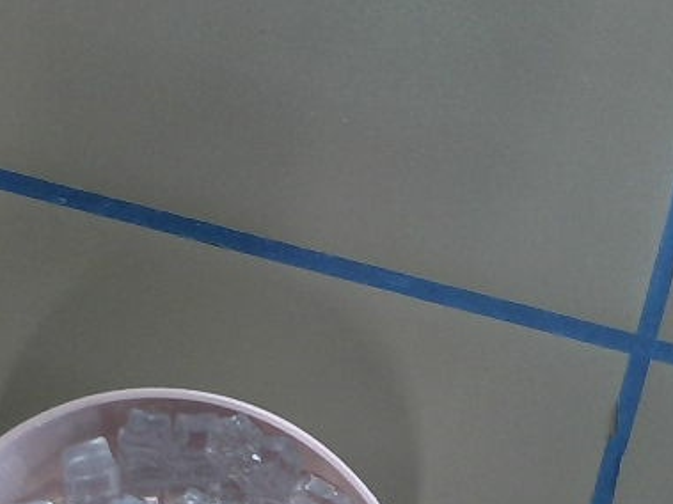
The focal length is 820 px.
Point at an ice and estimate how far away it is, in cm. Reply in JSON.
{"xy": [91, 480], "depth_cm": 35.4}
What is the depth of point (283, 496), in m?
0.36
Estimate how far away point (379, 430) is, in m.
0.40
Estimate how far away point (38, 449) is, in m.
0.34
